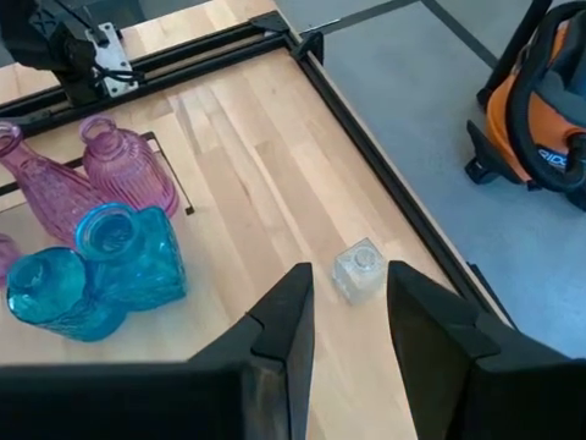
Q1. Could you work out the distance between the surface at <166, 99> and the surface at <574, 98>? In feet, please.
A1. About 4.1 feet

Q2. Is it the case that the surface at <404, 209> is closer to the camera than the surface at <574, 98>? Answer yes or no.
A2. Yes

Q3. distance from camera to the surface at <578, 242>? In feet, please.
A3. About 4.8 feet

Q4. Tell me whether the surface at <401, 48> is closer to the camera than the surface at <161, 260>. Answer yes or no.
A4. No

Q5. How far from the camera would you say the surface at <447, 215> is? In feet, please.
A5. About 5.0 feet

